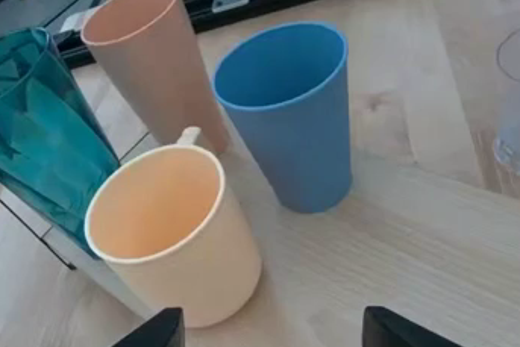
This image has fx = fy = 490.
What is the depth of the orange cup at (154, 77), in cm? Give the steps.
Real size ≈ 6.4 cm
Endpoints: (120, 91), (202, 59)
Size in pixels = √((202 - 120)² + (91 - 59)²) = 88 px
Depth = focal length × real size / size in pixels = 490 × 6.4 / 88 = 35.6 cm
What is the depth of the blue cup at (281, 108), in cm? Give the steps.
Real size ≈ 11.5 cm
Endpoints: (278, 27), (286, 205)
Size in pixels = √((286 - 278)² + (205 - 27)²) = 178 px
Depth = focal length × real size / size in pixels = 490 × 11.5 / 178 = 31.7 cm
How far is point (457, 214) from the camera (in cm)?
30.4
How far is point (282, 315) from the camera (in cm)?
30.2
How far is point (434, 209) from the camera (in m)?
0.312
